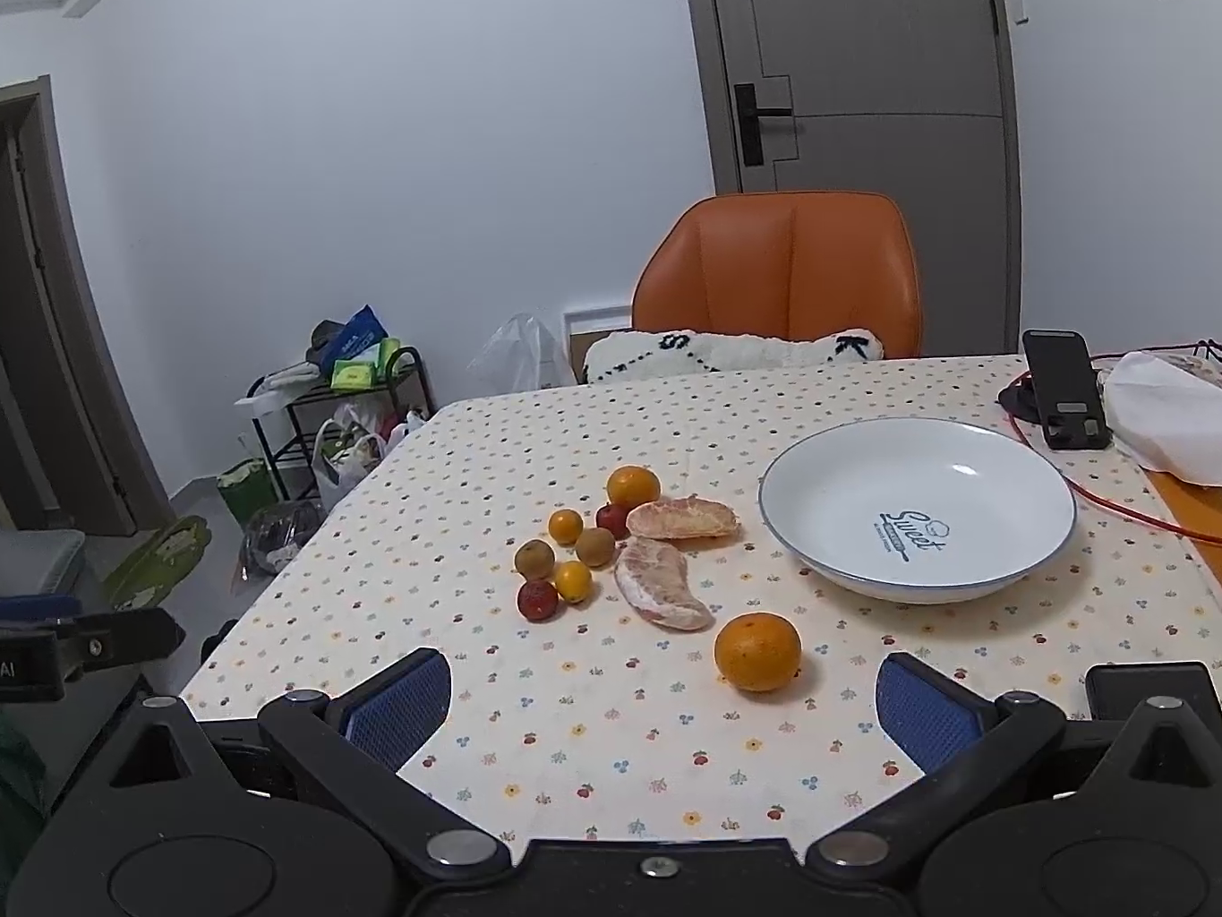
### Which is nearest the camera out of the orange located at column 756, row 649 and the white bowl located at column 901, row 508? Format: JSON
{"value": "orange"}

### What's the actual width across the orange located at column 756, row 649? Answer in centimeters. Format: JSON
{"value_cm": 4.3}

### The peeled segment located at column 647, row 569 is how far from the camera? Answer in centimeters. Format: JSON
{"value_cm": 40.7}

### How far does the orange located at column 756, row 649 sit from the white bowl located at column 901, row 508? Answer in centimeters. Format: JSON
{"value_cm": 18.6}

